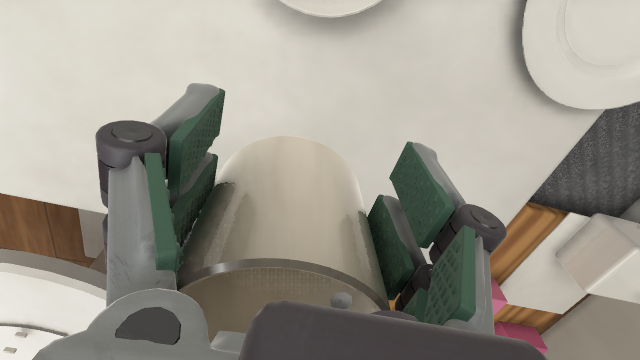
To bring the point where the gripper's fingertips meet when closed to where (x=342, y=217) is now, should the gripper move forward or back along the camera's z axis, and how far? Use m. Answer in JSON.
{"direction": "back", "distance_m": 0.019}

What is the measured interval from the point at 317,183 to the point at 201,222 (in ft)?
0.151

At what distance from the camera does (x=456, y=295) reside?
0.240 ft

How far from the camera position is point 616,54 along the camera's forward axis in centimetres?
37.6

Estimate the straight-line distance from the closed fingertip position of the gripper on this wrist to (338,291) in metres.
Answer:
0.063

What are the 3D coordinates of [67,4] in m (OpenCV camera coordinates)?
(-0.270, -0.188, 0.340)

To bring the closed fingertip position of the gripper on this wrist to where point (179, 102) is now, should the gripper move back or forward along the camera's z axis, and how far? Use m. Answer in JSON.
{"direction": "back", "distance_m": 0.030}

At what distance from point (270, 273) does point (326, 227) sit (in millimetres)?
88

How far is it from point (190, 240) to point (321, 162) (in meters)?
0.063

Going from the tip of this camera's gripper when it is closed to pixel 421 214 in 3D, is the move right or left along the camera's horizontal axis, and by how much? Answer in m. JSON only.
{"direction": "right", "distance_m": 0.043}

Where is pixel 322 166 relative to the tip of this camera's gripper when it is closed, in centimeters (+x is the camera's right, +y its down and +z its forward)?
(0.8, -0.6, 0.4)

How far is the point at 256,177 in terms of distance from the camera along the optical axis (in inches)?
4.97

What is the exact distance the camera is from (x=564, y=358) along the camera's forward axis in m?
1.940

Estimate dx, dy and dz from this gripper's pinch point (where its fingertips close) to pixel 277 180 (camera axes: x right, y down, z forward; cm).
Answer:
(-1.0, 0.0, -1.3)

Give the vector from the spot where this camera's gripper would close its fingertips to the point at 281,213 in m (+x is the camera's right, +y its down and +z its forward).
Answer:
(-0.006, 0.011, -0.030)

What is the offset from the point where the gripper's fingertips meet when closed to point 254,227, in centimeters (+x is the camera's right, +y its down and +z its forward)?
(-1.4, 1.5, -3.6)

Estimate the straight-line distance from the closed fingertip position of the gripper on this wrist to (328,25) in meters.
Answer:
0.281

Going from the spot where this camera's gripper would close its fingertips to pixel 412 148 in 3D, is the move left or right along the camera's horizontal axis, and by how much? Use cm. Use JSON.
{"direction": "right", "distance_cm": 4.6}

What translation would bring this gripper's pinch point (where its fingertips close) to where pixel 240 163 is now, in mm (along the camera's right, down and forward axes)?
(-29, -8, 7)

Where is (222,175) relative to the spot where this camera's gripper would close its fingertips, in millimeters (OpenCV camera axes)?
(-38, -2, 11)
